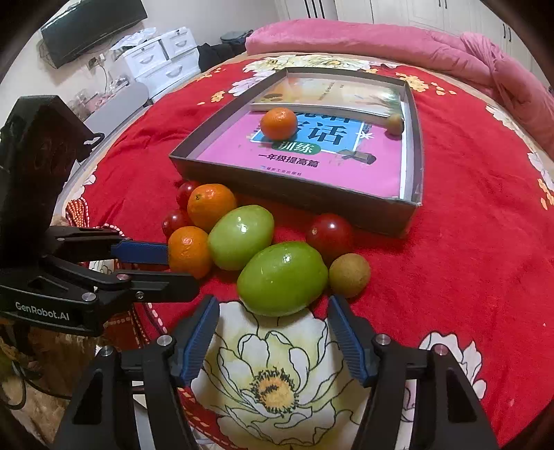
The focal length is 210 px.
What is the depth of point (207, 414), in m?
0.11
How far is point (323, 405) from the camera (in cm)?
9.2
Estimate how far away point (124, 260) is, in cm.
14.1
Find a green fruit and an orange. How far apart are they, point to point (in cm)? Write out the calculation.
Green fruit: pixel (285, 277), depth ≈ 11.3 cm
Orange: pixel (210, 202), depth ≈ 15.1 cm
Offset in the image plane ≈ 7.2 cm
Depth offset = 15.1 − 11.3 = 3.8 cm
Straight-line distance = √(offset in the image plane² + depth offset²) = √(7.2² + 3.8²) = 8.1 cm
